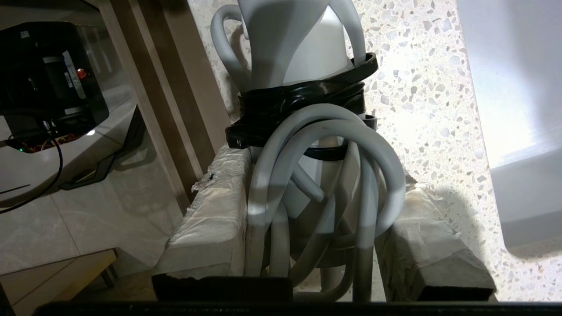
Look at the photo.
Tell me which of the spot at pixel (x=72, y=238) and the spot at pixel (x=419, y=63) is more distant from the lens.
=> The spot at pixel (x=72, y=238).
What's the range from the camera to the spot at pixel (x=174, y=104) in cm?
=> Approximately 60.7 cm.
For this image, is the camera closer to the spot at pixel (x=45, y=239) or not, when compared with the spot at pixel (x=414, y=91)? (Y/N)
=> N.
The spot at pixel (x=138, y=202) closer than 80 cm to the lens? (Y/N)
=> N.
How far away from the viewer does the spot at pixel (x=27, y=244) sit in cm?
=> Approximately 105.3 cm.
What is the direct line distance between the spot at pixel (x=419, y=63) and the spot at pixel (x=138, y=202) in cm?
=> Approximately 106.2 cm.
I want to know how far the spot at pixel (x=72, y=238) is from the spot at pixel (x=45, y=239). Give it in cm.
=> Approximately 10.4 cm.
